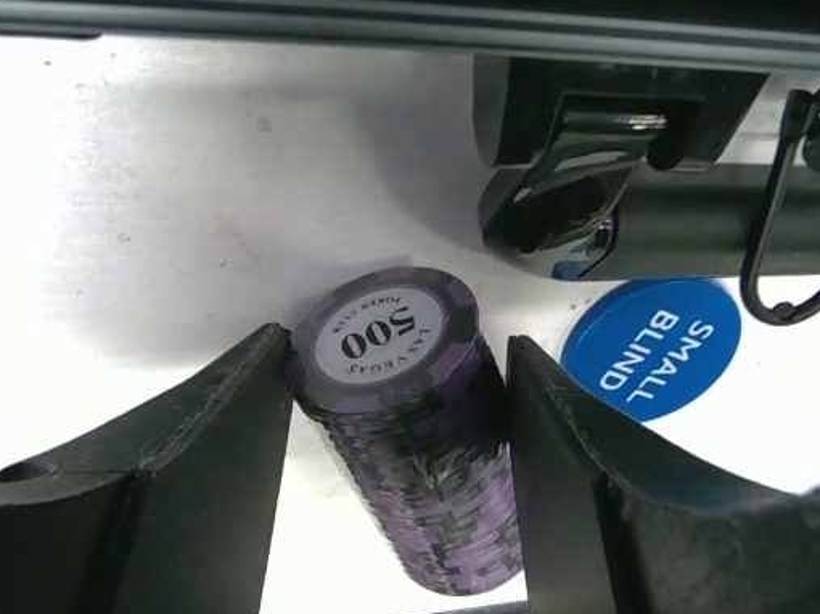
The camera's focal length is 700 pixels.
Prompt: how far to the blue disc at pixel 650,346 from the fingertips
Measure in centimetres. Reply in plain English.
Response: Around 6.9cm, I'd say.

